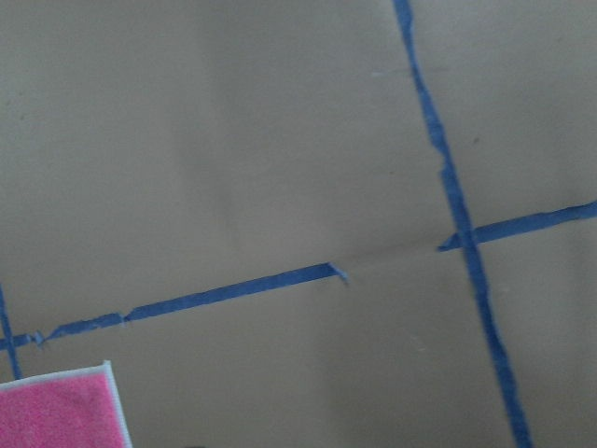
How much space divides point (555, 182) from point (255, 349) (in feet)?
0.751

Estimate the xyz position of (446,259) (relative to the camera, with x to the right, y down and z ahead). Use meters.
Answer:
(0.095, 0.023, 0.278)

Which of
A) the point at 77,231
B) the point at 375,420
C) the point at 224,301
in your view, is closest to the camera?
the point at 375,420

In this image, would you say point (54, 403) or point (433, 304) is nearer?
point (433, 304)

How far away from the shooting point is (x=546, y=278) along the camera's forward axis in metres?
0.262

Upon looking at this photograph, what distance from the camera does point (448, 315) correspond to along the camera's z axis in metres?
0.279

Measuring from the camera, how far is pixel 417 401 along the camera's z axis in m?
0.286

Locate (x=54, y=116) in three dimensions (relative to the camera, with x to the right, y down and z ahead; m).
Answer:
(-0.208, -0.090, 0.366)

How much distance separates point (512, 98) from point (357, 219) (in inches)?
4.76

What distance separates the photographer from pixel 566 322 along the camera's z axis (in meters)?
0.260

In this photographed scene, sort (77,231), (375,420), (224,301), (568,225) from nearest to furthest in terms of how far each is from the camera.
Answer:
(568,225) → (375,420) → (224,301) → (77,231)

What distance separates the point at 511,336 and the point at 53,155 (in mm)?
378

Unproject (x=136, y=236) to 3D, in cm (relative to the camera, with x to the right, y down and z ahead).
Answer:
(-13.1, 1.1, 34.6)

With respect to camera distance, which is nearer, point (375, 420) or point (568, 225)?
point (568, 225)

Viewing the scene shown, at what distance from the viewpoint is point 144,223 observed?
13.54 inches

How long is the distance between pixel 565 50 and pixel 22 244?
43.9 centimetres

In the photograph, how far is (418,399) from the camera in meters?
0.286

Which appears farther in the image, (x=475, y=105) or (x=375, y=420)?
(x=375, y=420)

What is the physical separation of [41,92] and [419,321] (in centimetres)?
35.9

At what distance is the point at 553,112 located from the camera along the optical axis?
25.8cm

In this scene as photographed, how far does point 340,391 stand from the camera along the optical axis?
0.302m

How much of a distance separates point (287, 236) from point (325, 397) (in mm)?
116

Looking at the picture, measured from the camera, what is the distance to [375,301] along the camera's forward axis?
0.959ft
